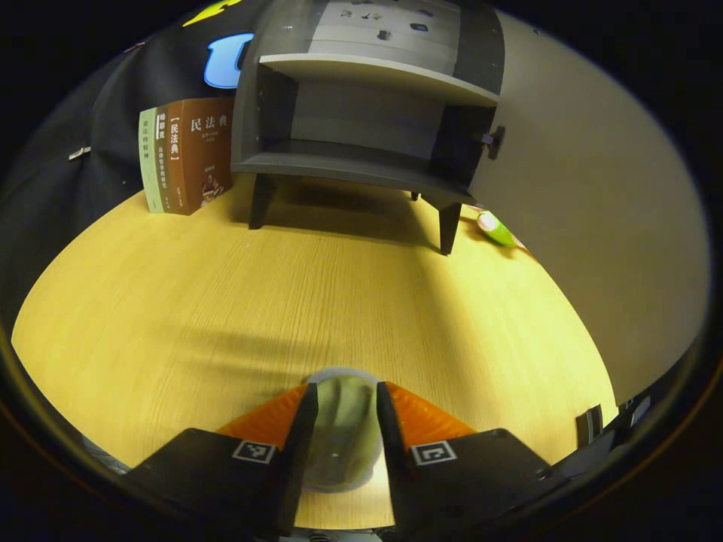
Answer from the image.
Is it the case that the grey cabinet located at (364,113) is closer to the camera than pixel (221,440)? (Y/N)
N
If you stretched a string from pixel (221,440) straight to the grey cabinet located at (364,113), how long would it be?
About 61.3 cm
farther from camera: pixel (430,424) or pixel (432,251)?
Pixel (432,251)
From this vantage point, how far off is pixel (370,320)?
About 26.1 cm
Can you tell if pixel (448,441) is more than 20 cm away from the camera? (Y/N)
N
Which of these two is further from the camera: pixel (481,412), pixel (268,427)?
Pixel (481,412)
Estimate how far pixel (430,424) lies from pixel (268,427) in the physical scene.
About 7.5 cm
